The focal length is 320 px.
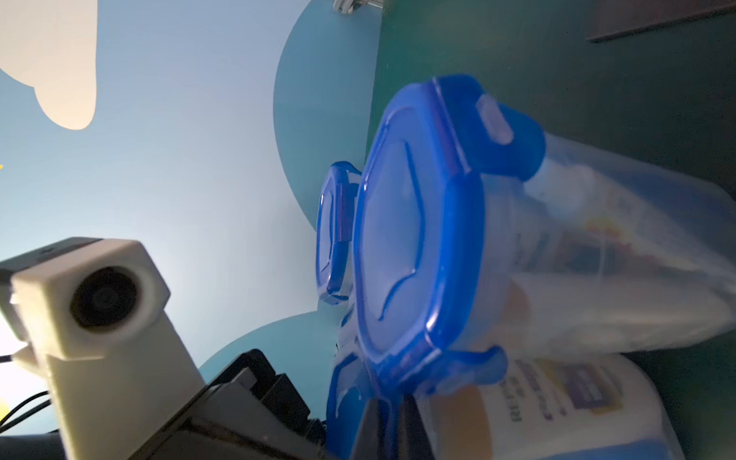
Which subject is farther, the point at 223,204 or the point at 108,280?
the point at 223,204

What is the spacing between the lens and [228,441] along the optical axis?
0.107 meters

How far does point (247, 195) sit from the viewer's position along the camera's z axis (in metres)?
0.714

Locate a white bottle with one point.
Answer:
[551, 414]

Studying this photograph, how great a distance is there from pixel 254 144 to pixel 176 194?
0.595 feet

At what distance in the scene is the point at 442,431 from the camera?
0.099 meters

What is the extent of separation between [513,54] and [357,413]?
0.278m

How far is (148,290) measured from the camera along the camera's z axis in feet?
0.389

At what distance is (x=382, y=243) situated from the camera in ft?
0.351

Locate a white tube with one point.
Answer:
(562, 194)

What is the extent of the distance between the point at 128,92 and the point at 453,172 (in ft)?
2.489

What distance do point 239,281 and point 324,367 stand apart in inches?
12.32

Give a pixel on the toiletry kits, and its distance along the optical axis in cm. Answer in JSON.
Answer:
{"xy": [632, 414], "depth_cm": 12.7}

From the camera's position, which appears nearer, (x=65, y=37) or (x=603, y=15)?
(x=603, y=15)

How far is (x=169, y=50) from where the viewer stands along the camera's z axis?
2.068 feet

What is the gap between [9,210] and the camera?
624mm

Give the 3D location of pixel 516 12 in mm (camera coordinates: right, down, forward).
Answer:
(124, -168, 266)

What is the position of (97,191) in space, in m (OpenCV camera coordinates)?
(-0.516, -0.068, 0.649)

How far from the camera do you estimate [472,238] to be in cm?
6.9

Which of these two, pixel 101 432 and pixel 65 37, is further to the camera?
pixel 65 37
